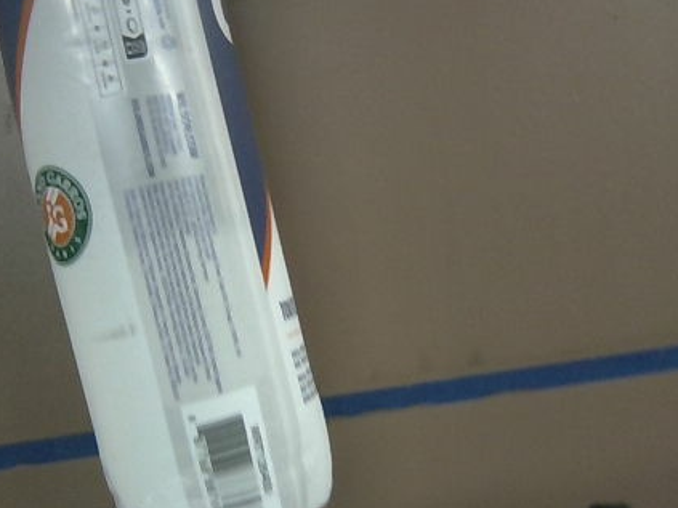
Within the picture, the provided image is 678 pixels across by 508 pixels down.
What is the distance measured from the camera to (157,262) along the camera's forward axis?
20.6 centimetres

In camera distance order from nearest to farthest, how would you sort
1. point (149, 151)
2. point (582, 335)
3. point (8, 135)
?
1. point (149, 151)
2. point (8, 135)
3. point (582, 335)

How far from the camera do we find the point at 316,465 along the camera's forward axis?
9.13 inches

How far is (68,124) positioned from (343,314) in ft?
0.424

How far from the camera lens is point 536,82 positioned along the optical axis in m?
0.292

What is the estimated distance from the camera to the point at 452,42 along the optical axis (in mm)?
289

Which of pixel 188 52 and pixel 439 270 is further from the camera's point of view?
pixel 439 270

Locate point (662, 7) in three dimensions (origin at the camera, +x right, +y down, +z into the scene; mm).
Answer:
(125, -96, 296)

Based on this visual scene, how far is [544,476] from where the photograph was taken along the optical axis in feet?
0.977

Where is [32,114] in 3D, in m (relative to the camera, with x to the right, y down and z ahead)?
(-0.087, -0.040, 0.207)

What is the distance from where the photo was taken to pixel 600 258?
11.68 inches

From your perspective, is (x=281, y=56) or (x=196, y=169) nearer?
(x=196, y=169)

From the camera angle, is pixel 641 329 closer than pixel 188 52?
No

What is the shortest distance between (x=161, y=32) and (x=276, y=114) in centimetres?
8.1

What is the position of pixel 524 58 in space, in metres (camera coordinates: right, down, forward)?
(0.071, -0.075, 0.291)

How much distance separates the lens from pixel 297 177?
0.934ft

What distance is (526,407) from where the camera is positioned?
29.6 centimetres

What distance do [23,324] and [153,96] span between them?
0.121 m

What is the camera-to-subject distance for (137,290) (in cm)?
20.7

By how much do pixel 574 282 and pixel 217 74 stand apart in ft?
0.535

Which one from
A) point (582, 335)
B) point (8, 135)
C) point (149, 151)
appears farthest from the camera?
point (582, 335)

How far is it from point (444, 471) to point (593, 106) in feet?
0.505

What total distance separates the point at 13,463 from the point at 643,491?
247 mm
